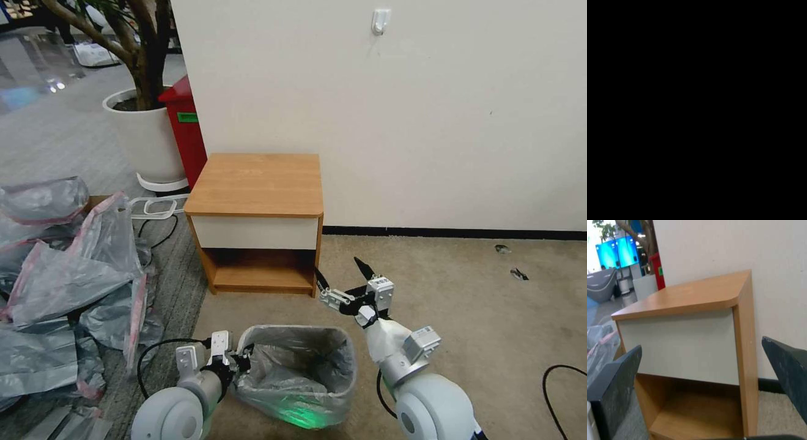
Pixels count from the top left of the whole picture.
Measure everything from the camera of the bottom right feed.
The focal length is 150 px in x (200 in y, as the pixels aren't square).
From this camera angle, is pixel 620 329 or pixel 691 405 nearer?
pixel 620 329

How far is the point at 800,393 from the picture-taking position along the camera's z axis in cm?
8.6

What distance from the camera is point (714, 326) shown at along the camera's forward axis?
13.49 inches

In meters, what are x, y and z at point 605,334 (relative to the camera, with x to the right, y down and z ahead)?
(-0.655, 0.022, 1.034)

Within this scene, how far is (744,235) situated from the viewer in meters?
0.587

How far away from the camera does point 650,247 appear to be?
1190 mm

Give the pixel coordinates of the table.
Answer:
[687, 296]

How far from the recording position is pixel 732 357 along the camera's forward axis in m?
0.353

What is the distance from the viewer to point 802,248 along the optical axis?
540 mm

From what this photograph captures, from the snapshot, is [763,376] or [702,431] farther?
[763,376]

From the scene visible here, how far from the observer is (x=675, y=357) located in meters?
0.425

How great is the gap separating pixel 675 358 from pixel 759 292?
416 mm

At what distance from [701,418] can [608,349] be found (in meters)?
0.588

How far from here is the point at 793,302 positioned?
59.9 centimetres

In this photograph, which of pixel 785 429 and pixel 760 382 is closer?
pixel 785 429

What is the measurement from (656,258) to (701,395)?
67.1 centimetres

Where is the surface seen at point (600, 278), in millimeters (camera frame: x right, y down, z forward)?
(-3361, -1351, 5031)

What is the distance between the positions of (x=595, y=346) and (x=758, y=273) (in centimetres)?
85.9
